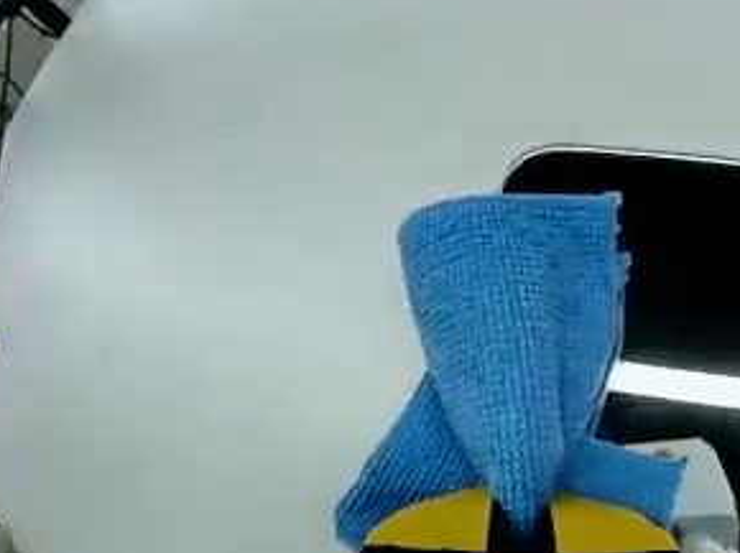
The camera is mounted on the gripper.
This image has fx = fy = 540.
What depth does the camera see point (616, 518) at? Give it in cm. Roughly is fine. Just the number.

9

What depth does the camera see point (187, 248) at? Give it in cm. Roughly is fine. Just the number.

23

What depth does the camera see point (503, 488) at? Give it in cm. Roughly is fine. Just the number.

10

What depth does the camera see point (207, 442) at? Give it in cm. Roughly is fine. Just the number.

19

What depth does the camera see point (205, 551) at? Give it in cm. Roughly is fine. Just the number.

17

